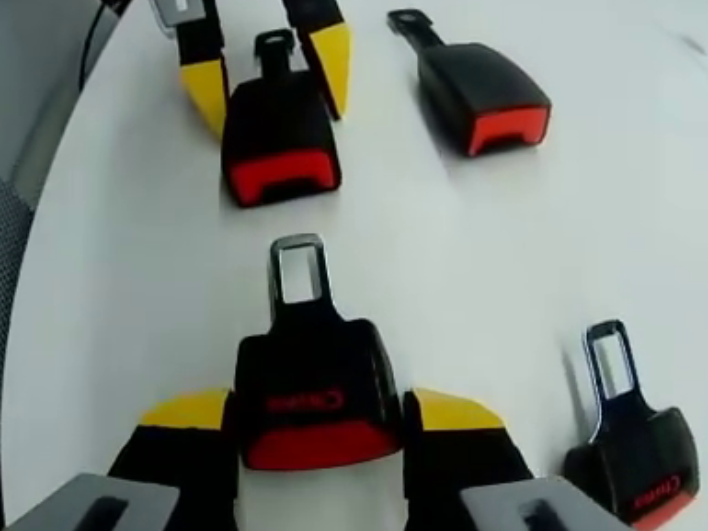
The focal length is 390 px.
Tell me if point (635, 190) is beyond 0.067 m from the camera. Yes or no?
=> Yes.
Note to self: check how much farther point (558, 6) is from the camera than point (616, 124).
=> 0.072 m.
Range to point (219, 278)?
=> 0.154 m.
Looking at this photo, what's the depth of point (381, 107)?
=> 0.197 m.
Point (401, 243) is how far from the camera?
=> 0.159 m.
